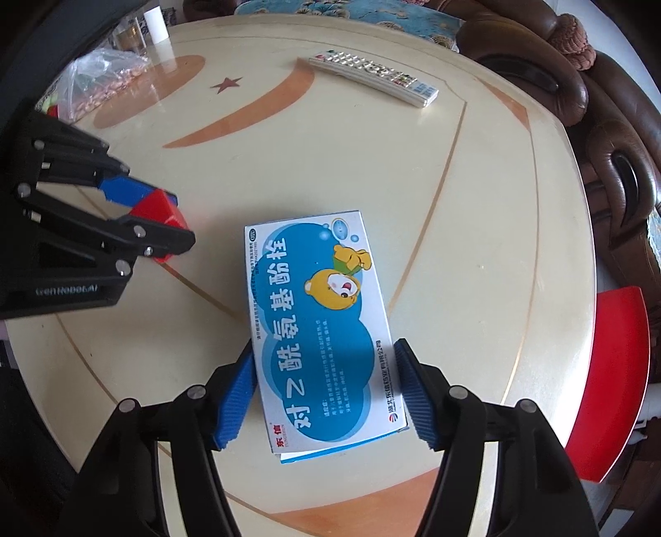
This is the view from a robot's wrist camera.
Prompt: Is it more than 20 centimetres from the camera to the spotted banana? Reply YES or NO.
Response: Not found.

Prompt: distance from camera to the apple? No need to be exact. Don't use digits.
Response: Not in frame.

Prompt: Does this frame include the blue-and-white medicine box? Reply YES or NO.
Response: YES.

